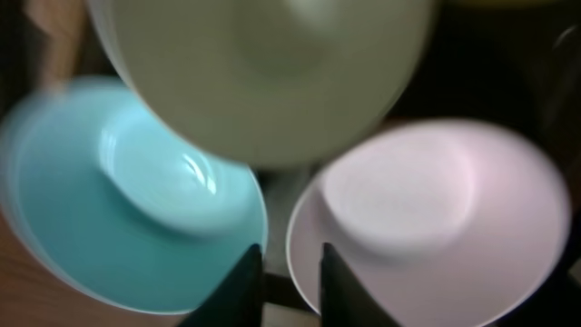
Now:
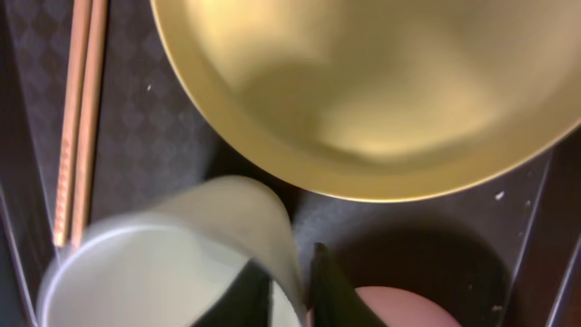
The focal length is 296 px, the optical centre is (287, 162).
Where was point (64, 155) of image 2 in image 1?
out of view
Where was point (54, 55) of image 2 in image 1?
out of view
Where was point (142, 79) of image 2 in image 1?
out of view
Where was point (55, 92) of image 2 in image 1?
out of view
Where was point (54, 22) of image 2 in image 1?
out of view
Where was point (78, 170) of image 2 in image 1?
out of view
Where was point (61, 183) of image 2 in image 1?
out of view
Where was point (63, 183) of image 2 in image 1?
out of view
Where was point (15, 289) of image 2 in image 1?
out of view
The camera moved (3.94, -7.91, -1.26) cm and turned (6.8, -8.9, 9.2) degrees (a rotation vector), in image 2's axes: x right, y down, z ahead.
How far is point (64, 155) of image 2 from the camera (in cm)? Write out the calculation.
Same point in image 1: out of view, so can't triangulate
Depth ≈ 16.4 cm
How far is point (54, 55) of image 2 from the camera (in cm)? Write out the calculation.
Same point in image 1: out of view, so can't triangulate
Depth ≈ 15.5 cm
